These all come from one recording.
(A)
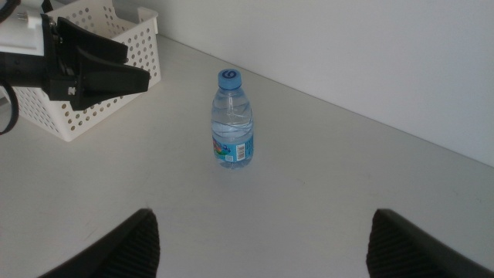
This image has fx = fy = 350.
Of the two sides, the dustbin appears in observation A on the left.
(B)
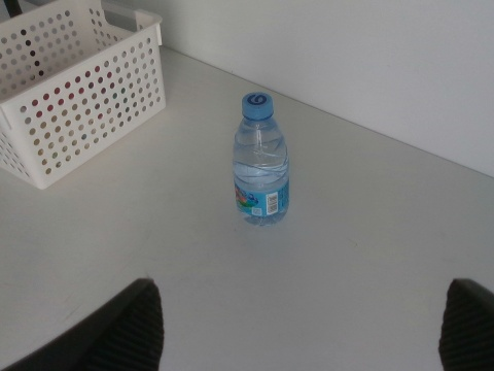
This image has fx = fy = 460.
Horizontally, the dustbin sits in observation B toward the left.
